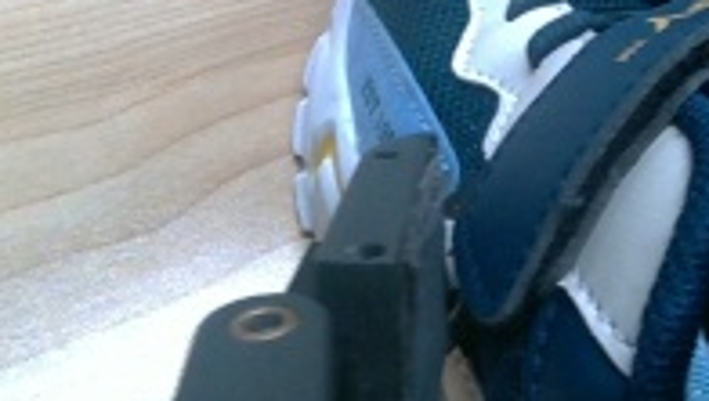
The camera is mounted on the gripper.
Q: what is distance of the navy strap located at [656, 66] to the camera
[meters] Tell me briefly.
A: The estimated depth of the navy strap located at [656, 66] from the camera is 0.076 m.
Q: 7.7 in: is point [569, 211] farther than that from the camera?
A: no
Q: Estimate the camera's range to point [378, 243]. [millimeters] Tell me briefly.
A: The estimated depth of point [378, 243] from the camera is 81 mm.
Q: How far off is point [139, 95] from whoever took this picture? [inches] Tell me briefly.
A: The distance from the camera to point [139, 95] is 7.1 in.
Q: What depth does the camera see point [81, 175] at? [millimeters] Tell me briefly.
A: From where the picture was taken, point [81, 175] is about 169 mm away.
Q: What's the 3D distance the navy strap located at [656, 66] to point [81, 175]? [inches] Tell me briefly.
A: The distance from the navy strap located at [656, 66] to point [81, 175] is 4.9 in.
